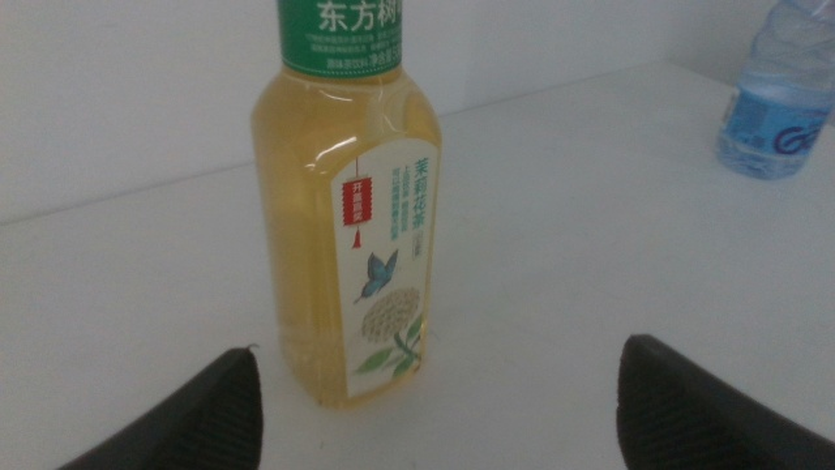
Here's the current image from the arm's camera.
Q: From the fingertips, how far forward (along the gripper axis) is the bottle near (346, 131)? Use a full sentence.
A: The fingertips would come level with the bottle near (346, 131) after a forward move of 8.8 cm.
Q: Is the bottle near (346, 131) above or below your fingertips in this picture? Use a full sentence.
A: The bottle near (346, 131) appears above the fingertips in the picture.
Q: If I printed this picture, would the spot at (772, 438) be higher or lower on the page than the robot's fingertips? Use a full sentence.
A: The spot at (772, 438) is lower in the picture.
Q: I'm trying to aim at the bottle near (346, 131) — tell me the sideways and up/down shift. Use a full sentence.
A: The gripper is lined up with the bottle near (346, 131) once it moves 2.7 cm left and 3.2 cm up.
